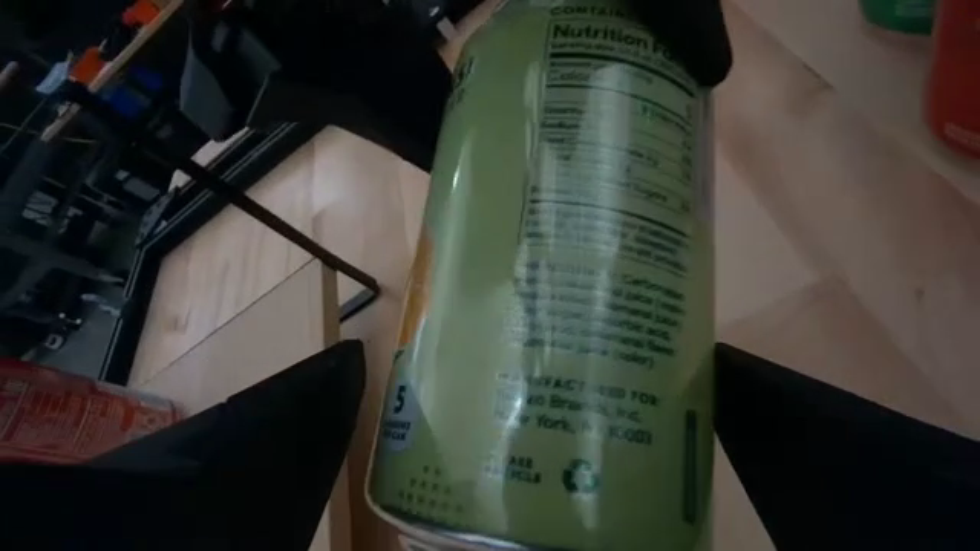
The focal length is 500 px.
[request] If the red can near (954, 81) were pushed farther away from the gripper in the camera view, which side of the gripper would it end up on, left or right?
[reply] Right
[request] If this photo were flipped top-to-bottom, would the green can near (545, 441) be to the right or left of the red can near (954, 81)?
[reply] Left
